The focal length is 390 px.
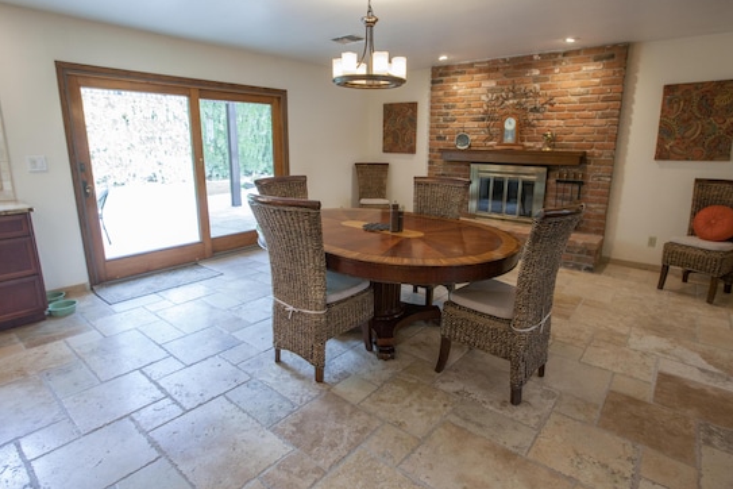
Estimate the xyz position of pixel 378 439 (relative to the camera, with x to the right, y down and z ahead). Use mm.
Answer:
(56, 887, 1806)

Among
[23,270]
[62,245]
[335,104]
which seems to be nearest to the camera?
[23,270]

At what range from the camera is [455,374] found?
2.32 meters

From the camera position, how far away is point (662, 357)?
2534mm

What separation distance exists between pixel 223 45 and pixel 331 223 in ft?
8.77

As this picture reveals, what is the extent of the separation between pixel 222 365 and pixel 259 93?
3.41 m

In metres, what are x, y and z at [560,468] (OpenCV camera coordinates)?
(0.81, 0.93, 1.66)

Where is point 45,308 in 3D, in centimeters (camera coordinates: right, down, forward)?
(-241, 48, 296)

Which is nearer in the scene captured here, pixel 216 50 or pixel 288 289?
pixel 288 289

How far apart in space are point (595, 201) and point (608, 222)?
285mm

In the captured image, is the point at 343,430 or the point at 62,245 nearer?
the point at 343,430

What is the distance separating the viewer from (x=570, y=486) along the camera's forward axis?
1.57m

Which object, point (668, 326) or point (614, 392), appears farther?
point (668, 326)

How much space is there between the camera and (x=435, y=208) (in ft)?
11.2

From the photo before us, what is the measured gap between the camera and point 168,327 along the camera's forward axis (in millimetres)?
2882

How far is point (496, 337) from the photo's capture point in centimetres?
205

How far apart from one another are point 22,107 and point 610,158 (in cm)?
549

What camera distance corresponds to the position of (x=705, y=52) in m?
3.65

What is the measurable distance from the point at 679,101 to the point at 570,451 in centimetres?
375

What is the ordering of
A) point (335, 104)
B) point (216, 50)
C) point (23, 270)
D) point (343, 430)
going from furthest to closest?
point (335, 104), point (216, 50), point (23, 270), point (343, 430)

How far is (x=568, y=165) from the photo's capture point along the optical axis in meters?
4.42

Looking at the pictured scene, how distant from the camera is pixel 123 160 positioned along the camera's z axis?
12.5 ft

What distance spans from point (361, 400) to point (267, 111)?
3936 mm
